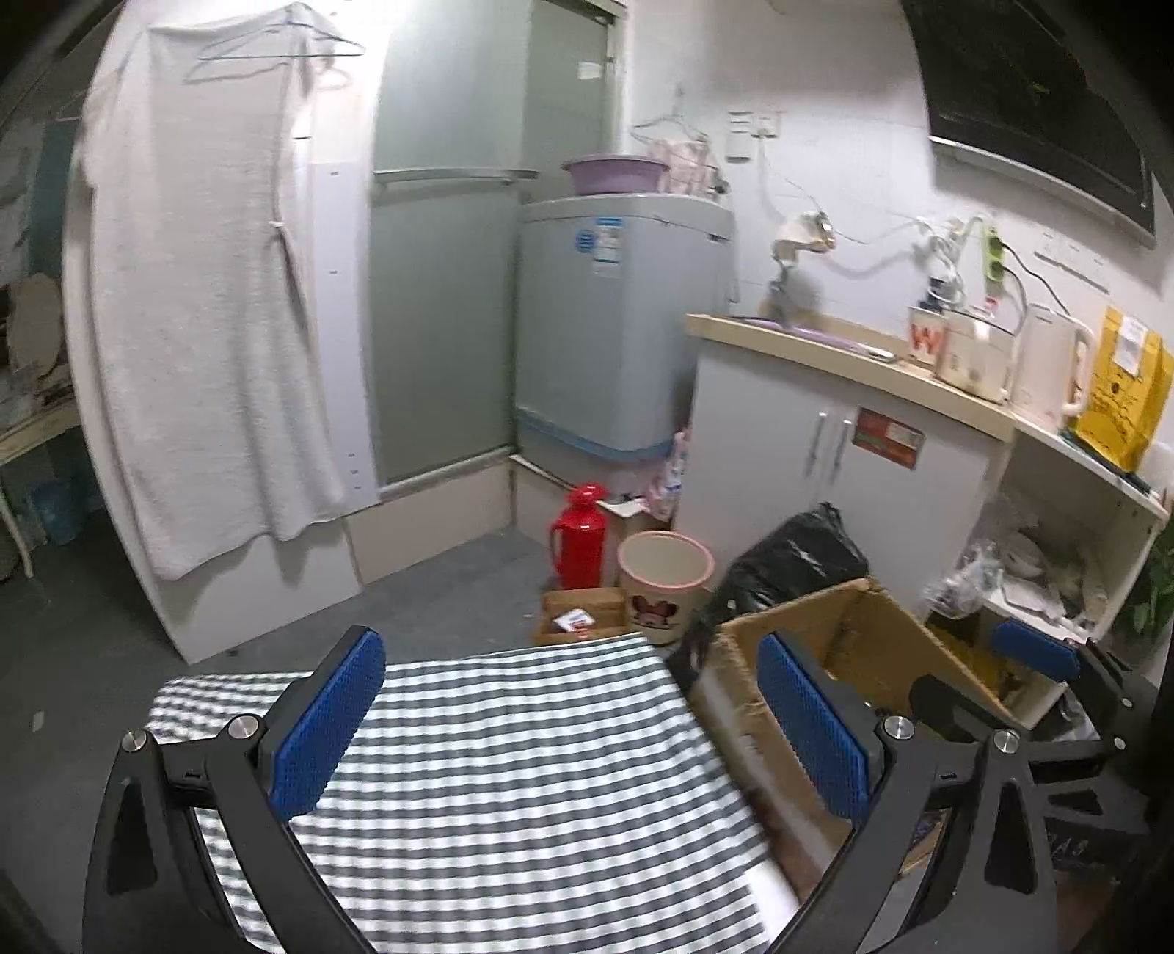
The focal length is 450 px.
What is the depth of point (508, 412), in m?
1.43
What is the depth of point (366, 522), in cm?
120.8
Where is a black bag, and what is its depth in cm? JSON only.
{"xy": [808, 555], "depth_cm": 80.9}
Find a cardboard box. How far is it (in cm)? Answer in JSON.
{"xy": [605, 604], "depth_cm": 94.0}
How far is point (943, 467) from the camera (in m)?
0.63
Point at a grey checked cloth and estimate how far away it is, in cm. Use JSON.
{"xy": [523, 800], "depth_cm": 31.0}
